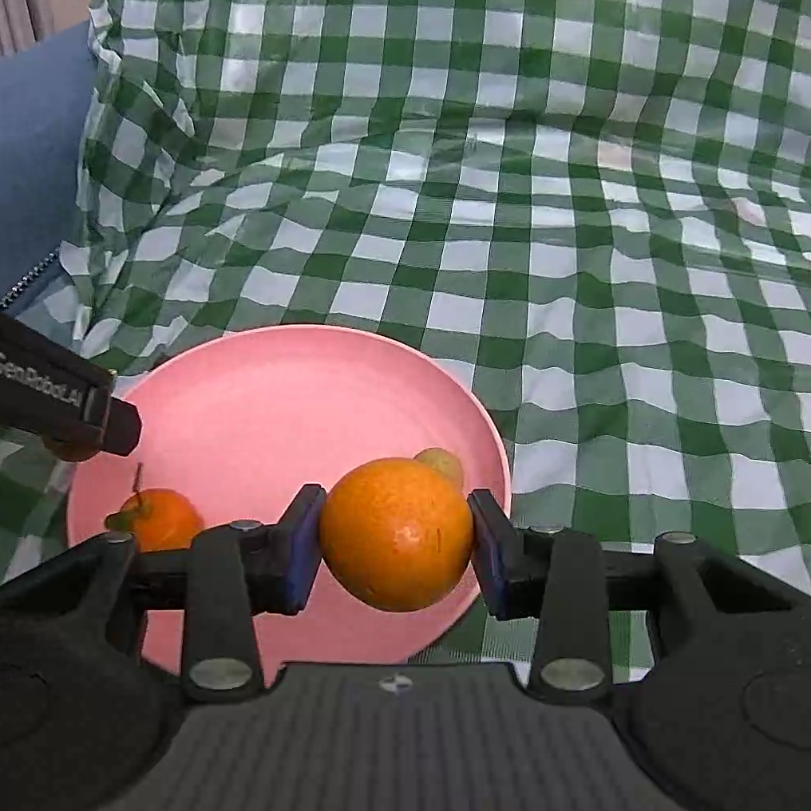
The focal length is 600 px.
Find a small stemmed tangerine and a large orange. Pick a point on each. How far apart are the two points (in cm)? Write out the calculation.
Small stemmed tangerine: at (162, 518), depth ≈ 22.7 cm
Large orange: at (397, 534), depth ≈ 11.8 cm
Offset across the image ≈ 10.1 cm
Depth offset = 22.7 − 11.8 = 10.9 cm
Distance = √(offset across the image² + depth offset²) = √(10.1² + 10.9²) = 14.9 cm
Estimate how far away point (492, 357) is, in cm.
34.5
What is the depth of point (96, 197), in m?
0.40
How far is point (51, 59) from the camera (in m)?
0.39
